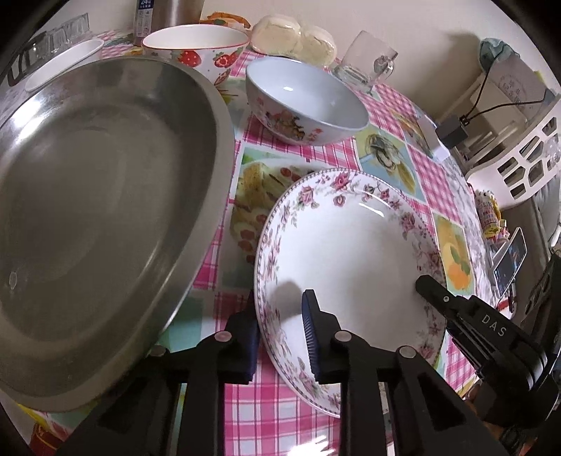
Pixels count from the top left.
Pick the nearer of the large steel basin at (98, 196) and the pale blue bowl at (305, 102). The large steel basin
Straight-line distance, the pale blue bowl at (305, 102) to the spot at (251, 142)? 3.1 in
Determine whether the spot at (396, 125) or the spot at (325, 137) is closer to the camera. The spot at (325, 137)
